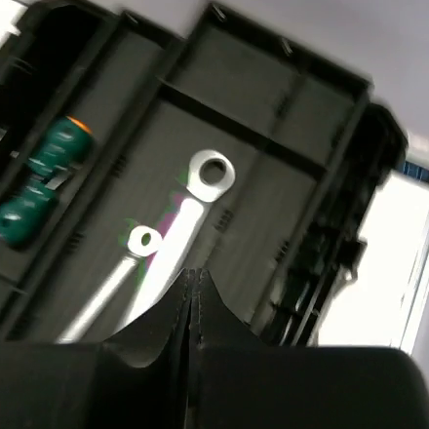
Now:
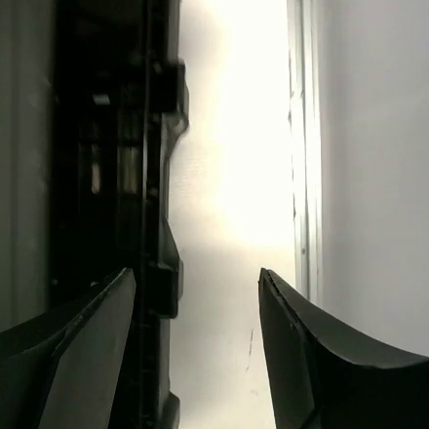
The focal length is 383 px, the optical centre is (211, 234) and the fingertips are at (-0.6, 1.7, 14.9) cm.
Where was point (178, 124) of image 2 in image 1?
[349, 275]
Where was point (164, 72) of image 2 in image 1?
[350, 242]
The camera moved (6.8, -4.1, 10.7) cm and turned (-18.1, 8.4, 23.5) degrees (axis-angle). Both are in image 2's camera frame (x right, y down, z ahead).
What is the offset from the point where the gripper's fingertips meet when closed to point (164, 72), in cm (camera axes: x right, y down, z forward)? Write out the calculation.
Same point in image 1: (350, 242)
Lens distortion: small
Corrected for the turn = (350, 242) rotated by (18.1, -8.4, -23.5) degrees = (264, 76)
Shift in x = 264 − 164 = 100 px
Pixels from centre = 264 − 211 = 53 px
Depth = (focal length × move right − pixels from centre × move ahead) / shift = (383 × 6.8 − 53 × 10.7) / 100 = (2604.4 − 567.1) / 100 = 2037.3 / 100 = 20.4 cm
Right of the camera = (x − centre x) × depth / focal length = (164 − 211) × 20.4 / 383 = -2.5 cm
Down from the camera = (y − centre y) × depth / focal length = (72 − 234) × 20.4 / 383 = -8.6 cm
Offset = (right, down, depth) − fingertips = (-2.5, -8.6, 20.4) − (-0.6, 1.7, 14.9) = (-1.9, -10.3, 5.5) cm
Would closing now pinch that exact spot? no
